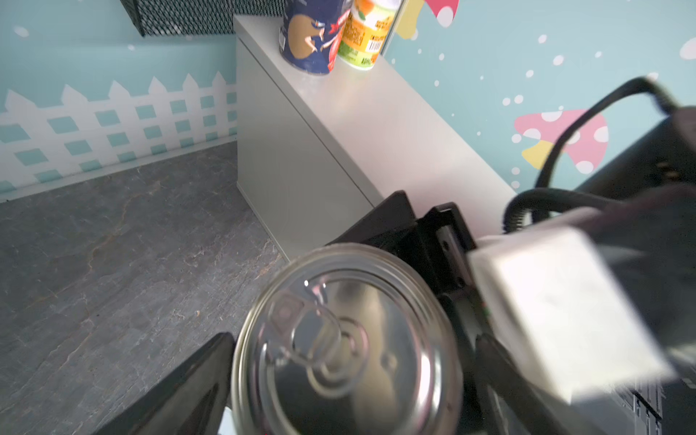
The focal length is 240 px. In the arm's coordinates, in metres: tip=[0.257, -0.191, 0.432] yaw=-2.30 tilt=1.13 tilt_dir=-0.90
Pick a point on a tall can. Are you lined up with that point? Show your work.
Tall can: at (315, 19)
Where the gripper would land if lowered straight down: (350, 350)
Offset right in the image ≈ -0.037 m
Offset up in the image ≈ 0.298 m
Image right, in the arm's axes = (cos(yaw), sin(yaw)) = (cos(-2.30), sin(-2.30)) = (-0.666, -0.746)
Image up, in the arm's axes = (-sin(yaw), cos(yaw)) = (0.746, -0.666)
Move = offset right * image right + offset up * image up = -0.037 * (-0.666, -0.746) + 0.298 * (0.746, -0.666) = (0.247, -0.171) m
Target = tip + move = (0.257, -0.191) + (0.247, -0.171) = (0.504, -0.362) m
Length of the move = sqrt(0.247^2 + (-0.171)^2) = 0.300 m
Lined up (within 0.02 m)? 0.300 >= 0.02, so no
